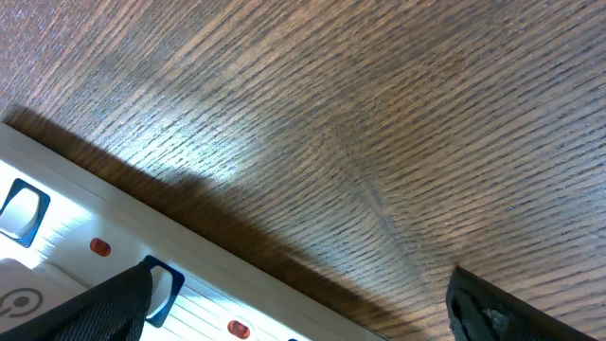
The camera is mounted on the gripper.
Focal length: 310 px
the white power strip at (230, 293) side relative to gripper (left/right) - left
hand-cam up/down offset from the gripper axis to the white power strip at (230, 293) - down: 0.006 metres
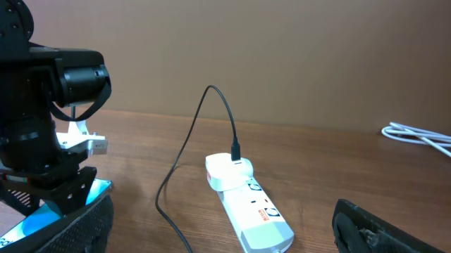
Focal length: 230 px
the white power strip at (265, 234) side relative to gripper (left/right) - right
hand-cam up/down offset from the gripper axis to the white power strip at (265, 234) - down: 0.165 metres
